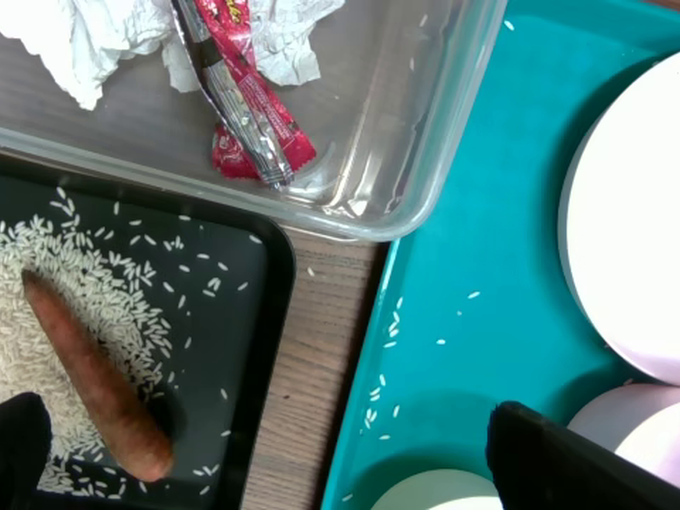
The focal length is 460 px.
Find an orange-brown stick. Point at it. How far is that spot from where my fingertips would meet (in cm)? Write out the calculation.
Where the fingertips would meet: at (266, 419), depth ≈ 9.5 cm
Orange-brown stick: at (135, 439), depth ≈ 22.9 cm
Forward = object depth - fingertip depth = 22.9 - 9.5 = 13.4 cm
Right of the fingertips ≈ -6.7 cm
Down from the fingertips ≈ 5.8 cm
Straight-line distance = √(forward² + right² + down²) = √(13.4² + (-6.7)² + 5.8²) = 16.1 cm
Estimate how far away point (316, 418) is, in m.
0.266
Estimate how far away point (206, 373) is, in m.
0.256
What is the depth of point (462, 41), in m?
0.151
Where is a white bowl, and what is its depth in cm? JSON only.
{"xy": [652, 422], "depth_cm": 22.9}
